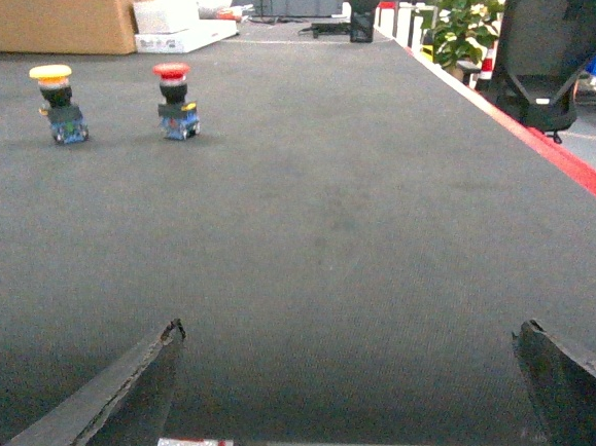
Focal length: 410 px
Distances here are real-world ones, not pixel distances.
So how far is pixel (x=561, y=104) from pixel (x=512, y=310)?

About 217.8 centimetres.

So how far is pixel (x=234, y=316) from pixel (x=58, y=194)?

About 22.5 centimetres.

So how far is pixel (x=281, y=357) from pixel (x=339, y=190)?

About 18.5 centimetres.

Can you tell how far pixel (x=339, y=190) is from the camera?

36.5 centimetres or so.

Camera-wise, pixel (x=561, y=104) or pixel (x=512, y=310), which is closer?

That's pixel (x=512, y=310).

